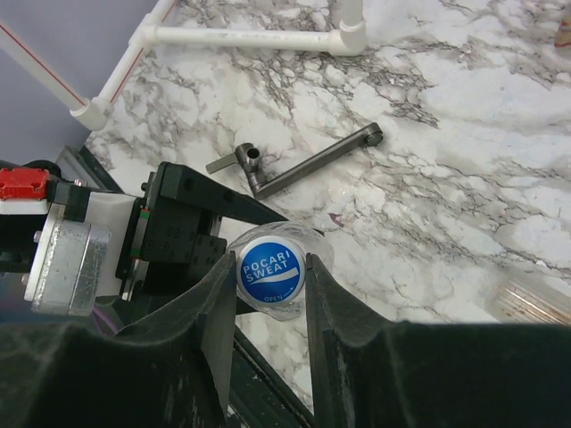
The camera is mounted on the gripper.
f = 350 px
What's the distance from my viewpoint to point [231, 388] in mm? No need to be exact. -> 102 mm
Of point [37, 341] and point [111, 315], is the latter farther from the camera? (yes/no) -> yes
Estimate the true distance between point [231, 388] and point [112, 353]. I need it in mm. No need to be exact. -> 70 mm
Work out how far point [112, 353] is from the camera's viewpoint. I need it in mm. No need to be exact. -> 41 mm
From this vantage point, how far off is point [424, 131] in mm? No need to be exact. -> 438 mm
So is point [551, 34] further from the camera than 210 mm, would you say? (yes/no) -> yes
